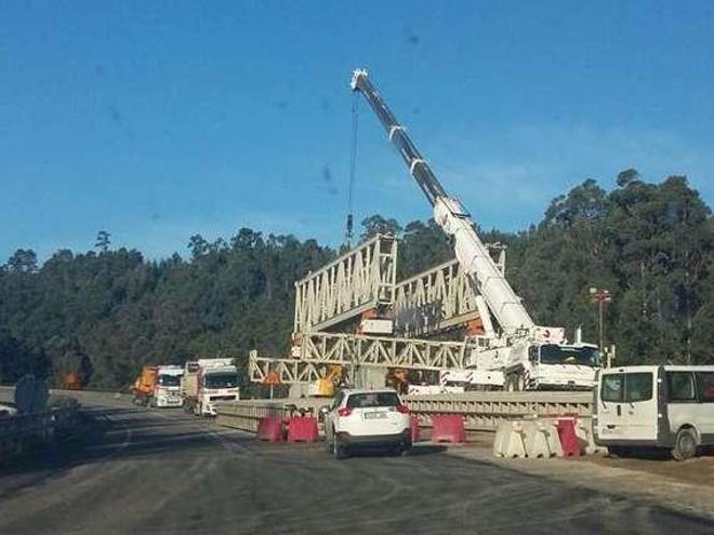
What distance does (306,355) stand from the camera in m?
64.4

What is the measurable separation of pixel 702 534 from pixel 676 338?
58.3 meters

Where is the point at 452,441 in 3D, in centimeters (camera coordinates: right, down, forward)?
(276, 502, 3165)

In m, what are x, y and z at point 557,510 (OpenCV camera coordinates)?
(2.68, 3.25, 14.67)

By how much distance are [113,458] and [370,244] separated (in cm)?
3420

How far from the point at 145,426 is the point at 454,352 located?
55.9ft

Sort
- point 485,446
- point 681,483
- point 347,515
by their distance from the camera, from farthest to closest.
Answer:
point 485,446, point 681,483, point 347,515

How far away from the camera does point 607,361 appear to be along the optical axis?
36.8 metres

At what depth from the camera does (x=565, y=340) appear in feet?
130

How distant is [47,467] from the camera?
83.9 ft

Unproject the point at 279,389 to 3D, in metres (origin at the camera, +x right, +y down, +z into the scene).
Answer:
(-5.42, 8.57, 77.14)

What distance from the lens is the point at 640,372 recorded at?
75.1 feet

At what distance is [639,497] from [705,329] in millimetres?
53112

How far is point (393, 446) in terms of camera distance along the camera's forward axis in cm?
2652

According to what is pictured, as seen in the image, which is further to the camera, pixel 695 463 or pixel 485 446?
pixel 485 446

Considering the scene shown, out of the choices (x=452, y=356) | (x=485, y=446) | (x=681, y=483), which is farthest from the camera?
(x=452, y=356)

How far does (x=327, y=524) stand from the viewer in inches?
536

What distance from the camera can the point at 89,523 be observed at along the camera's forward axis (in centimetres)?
1444

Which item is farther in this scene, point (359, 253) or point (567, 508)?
point (359, 253)

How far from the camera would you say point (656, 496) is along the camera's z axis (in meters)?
16.1

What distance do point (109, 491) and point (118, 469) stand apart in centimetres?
514

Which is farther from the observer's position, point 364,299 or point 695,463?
point 364,299

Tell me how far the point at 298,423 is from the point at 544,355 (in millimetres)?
8453
